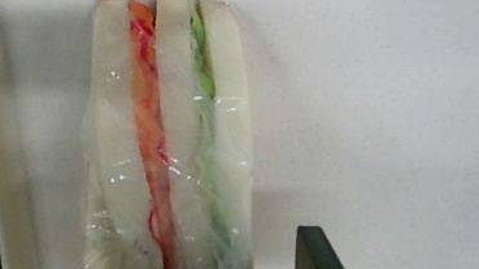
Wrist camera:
1. What's the approach distance from the fingertips to the tray at (x=445, y=13)? [centimeters]
Something like 2.8 cm.
2. sideways and vertical correction to aim the gripper at the tray at (x=445, y=13)? [centimeters]
It needs 10.5 cm to the right and 6.9 cm up.
